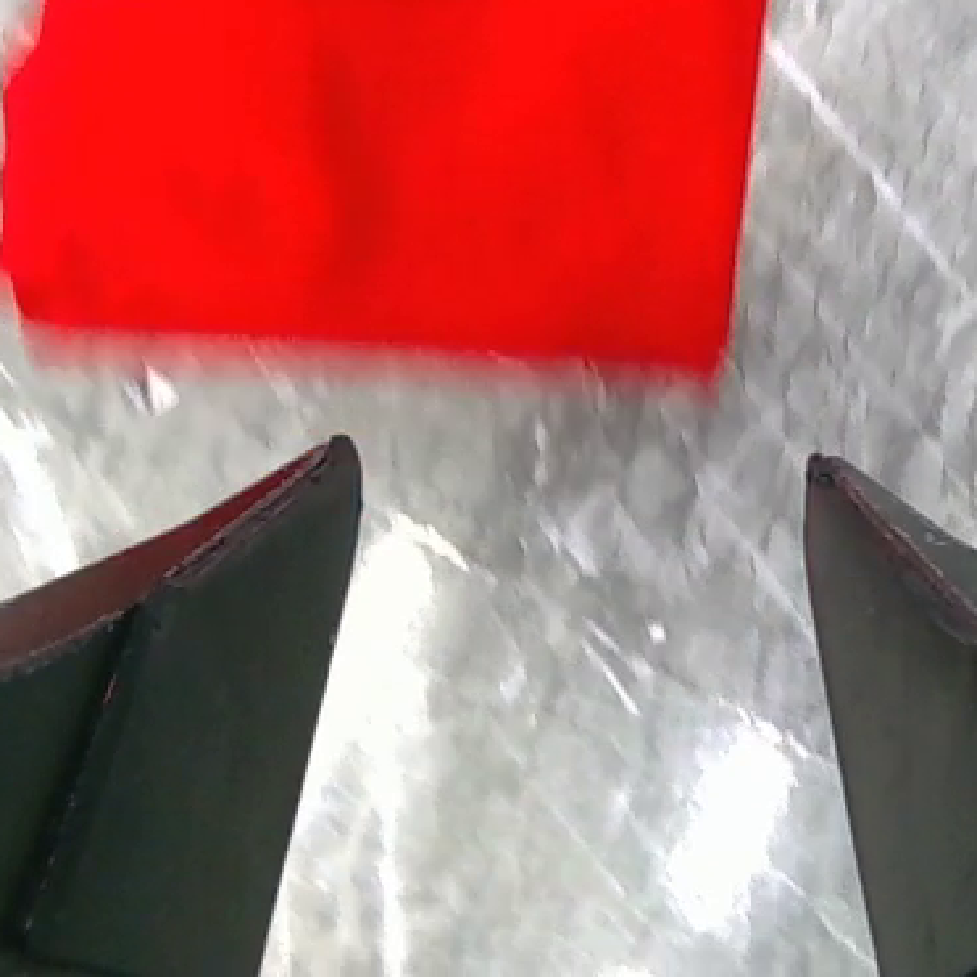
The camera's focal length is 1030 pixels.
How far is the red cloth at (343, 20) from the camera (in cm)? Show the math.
Actual size ≈ 21.0 cm
Edge pixels: (43, 5), (759, 43)
Size in the image = √((759 − 43)² + (43 − 5)²) = 717 px
Distance from the camera = focal length × actual size ÷ size in the image = 1030 × 21.0 ÷ 717 = 30.2 cm
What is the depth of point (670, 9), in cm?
31.5
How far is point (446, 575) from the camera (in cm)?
29.5
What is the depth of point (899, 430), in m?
0.31
